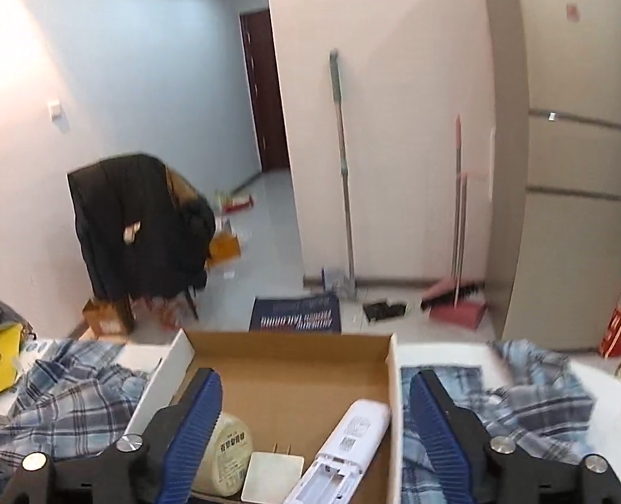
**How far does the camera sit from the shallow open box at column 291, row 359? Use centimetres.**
37

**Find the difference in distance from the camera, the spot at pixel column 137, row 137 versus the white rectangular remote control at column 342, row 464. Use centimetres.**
199

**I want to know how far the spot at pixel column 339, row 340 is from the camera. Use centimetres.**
35

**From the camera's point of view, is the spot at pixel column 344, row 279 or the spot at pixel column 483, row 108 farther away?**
spot at pixel column 344, row 279

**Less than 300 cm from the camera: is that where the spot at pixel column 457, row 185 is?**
Yes

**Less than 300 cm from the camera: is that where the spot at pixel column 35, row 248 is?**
Yes

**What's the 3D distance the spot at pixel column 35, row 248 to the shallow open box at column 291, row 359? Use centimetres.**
178

